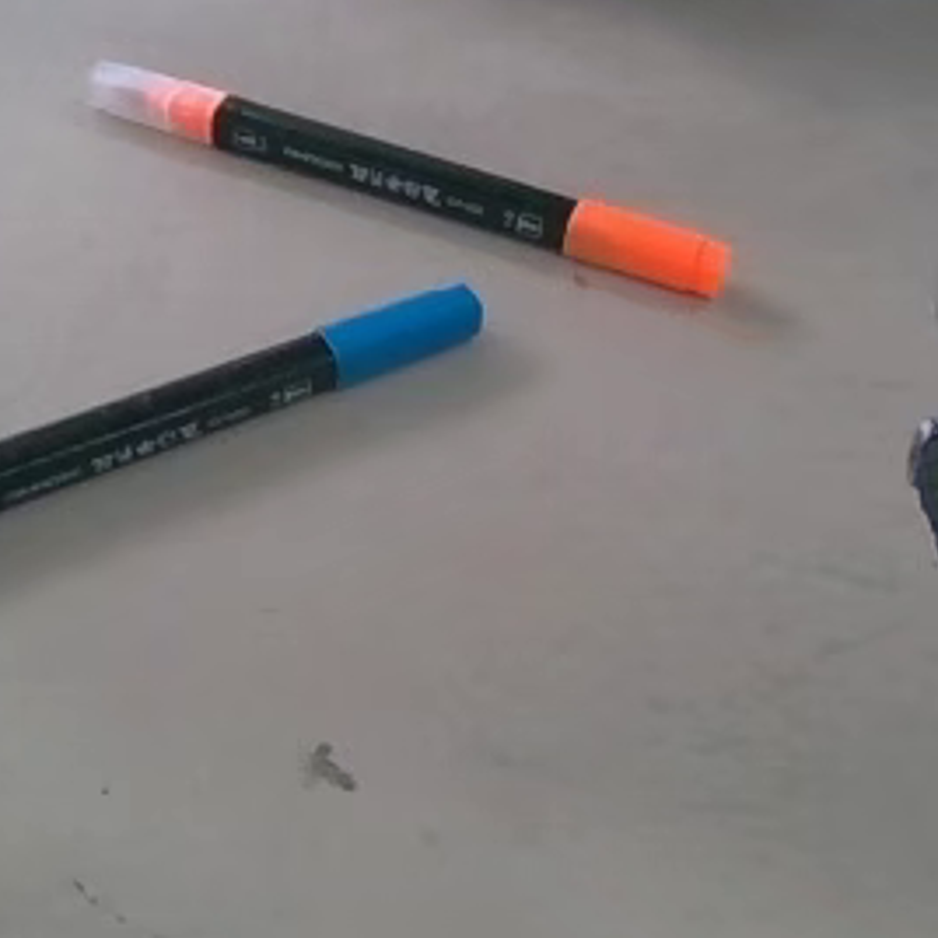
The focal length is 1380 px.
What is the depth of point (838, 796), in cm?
20.3
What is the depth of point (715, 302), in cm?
27.5
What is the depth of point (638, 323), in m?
0.270
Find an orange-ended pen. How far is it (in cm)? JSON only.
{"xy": [596, 232], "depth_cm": 27.8}
